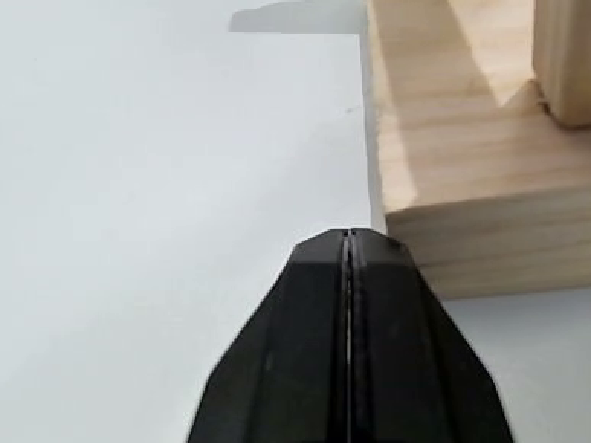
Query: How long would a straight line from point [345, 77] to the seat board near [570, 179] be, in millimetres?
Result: Around 117 millimetres.
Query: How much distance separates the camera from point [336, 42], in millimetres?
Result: Around 210 millimetres.
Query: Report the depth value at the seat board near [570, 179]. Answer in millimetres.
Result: Around 92 millimetres.
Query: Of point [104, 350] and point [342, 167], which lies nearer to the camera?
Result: Point [104, 350].
